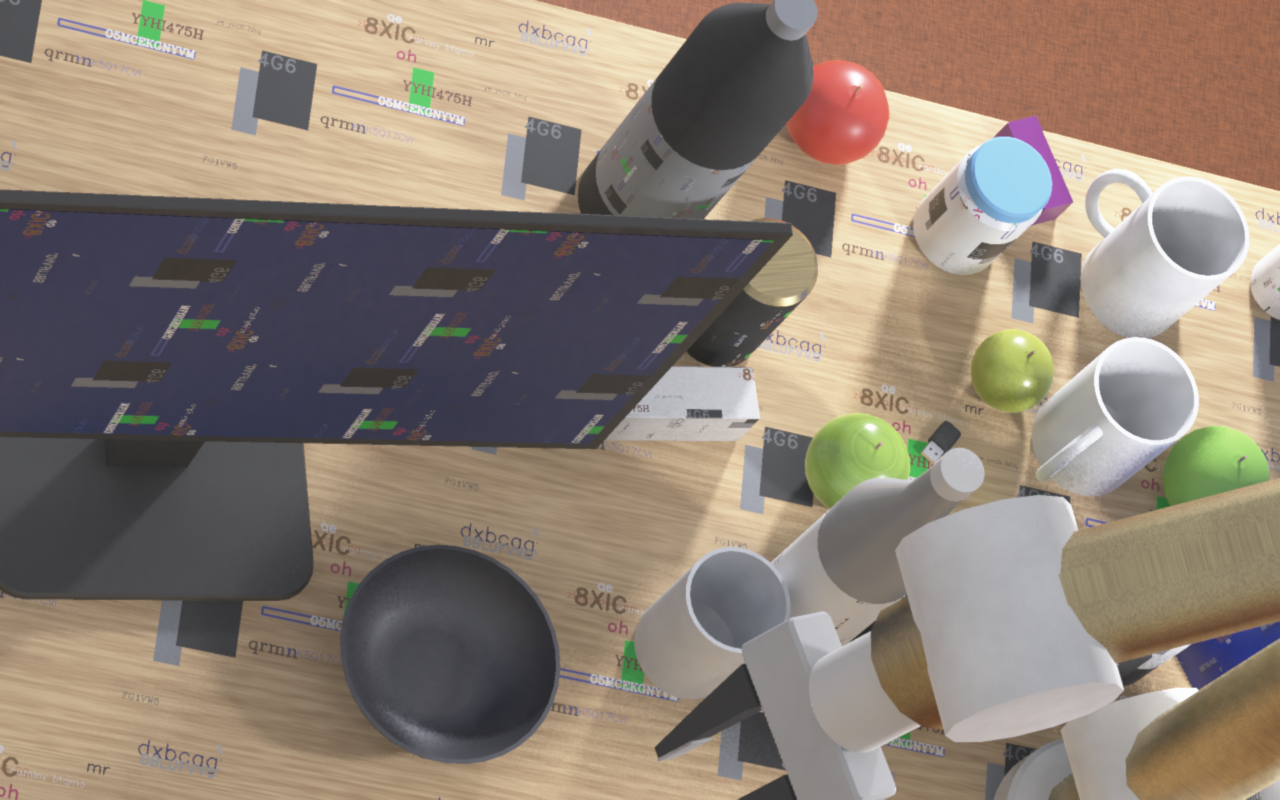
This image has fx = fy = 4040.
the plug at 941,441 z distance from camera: 2.9 m
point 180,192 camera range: 2.8 m
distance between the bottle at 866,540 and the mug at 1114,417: 0.4 m
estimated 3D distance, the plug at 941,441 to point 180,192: 0.6 m
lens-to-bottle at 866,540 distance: 2.6 m
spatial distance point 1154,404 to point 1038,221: 0.2 m
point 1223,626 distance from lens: 2.2 m
